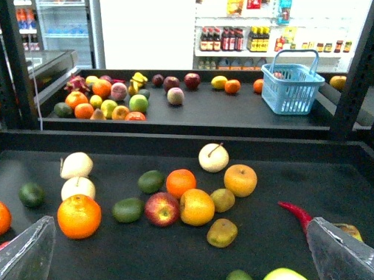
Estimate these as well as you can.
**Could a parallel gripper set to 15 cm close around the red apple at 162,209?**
Yes.

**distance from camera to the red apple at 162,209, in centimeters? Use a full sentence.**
From the lens, the red apple at 162,209 is about 66.0 cm away.

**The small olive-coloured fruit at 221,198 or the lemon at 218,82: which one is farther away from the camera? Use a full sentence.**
Seen from the camera, of the small olive-coloured fruit at 221,198 and the lemon at 218,82 the further one is the lemon.

